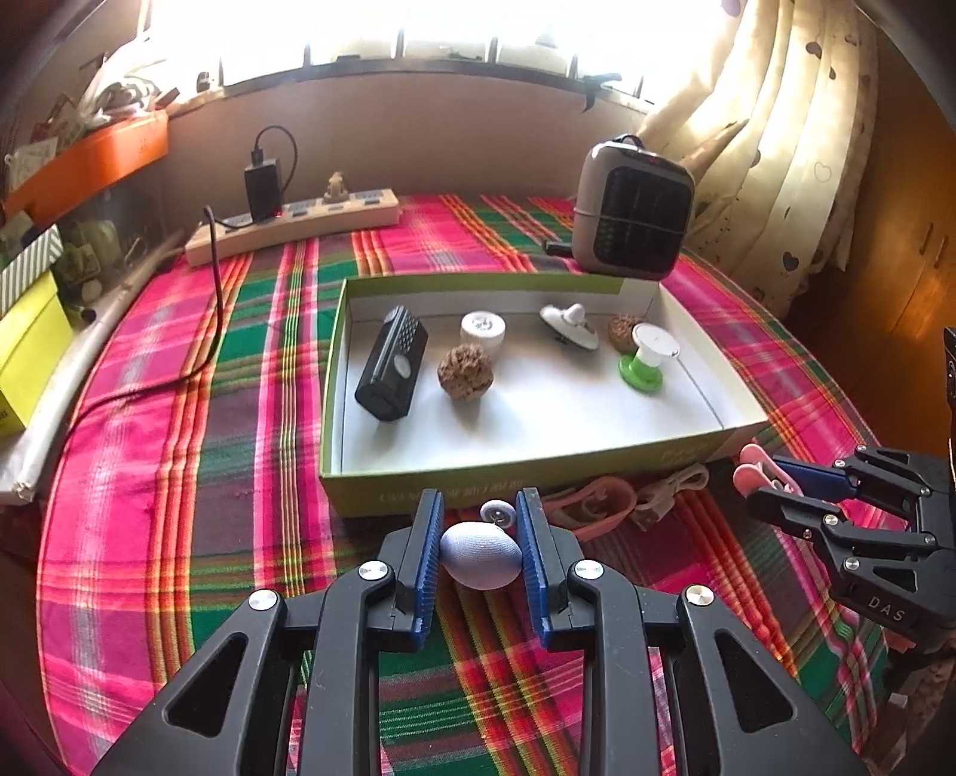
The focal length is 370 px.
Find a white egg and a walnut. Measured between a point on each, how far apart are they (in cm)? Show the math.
White egg: at (479, 553), depth ≈ 10.0 cm
Walnut: at (466, 375), depth ≈ 18.5 cm
Offset in the image plane ≈ 5.8 cm
Depth offset = 18.5 - 10.0 = 8.5 cm
Distance = √(offset in the image plane² + depth offset²) = √(5.8² + 8.5²) = 10.3 cm
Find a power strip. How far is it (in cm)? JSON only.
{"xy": [303, 219], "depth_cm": 32.6}
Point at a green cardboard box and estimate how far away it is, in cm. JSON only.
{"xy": [559, 418], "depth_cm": 20.1}
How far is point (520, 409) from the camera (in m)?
0.202
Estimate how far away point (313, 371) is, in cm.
20.7
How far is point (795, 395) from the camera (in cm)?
25.3
